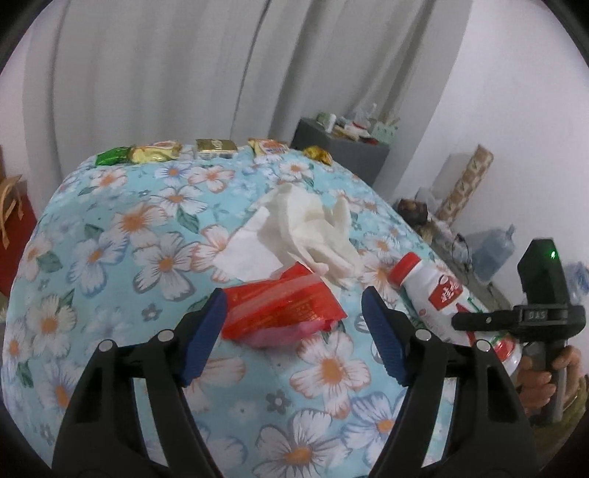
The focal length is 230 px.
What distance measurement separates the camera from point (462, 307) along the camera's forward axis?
0.181 metres

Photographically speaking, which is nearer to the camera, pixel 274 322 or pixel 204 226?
pixel 274 322

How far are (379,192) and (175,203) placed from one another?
1.607 metres

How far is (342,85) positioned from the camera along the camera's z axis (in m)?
1.171

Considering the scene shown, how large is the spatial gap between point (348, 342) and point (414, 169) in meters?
1.613

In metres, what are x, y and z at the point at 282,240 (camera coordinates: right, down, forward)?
(-0.015, 0.007, 0.246)

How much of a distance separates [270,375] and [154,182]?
0.264 m

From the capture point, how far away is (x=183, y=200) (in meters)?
0.242

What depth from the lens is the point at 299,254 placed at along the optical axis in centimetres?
21.7

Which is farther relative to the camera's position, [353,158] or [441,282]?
[353,158]

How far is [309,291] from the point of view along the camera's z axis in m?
0.168

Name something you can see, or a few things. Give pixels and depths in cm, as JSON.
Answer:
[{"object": "worktop", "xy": [109, 228], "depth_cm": 17.7}, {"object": "red wrapper", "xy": [279, 309], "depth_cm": 15.3}, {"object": "crumpled white tissue", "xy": [298, 228], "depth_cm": 23.5}]

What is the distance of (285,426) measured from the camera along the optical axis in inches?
4.24

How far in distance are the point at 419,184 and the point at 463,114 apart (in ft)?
2.424

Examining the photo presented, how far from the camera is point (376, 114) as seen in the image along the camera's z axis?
4.249 feet

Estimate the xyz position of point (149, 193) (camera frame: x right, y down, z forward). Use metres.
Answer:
(-0.180, -0.050, 0.233)

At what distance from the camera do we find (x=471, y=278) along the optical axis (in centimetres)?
124.3

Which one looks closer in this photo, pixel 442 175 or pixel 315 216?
pixel 315 216
